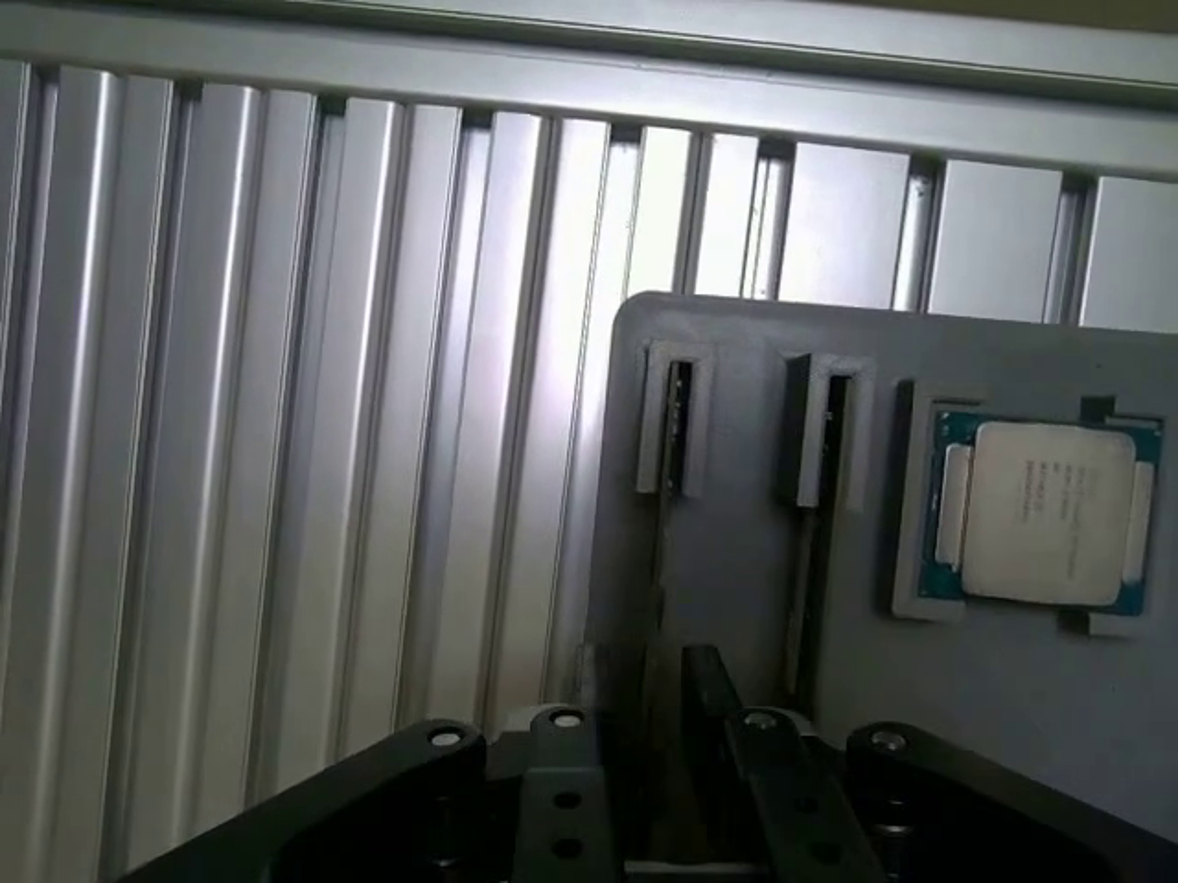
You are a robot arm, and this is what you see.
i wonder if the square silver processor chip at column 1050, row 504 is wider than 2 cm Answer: yes
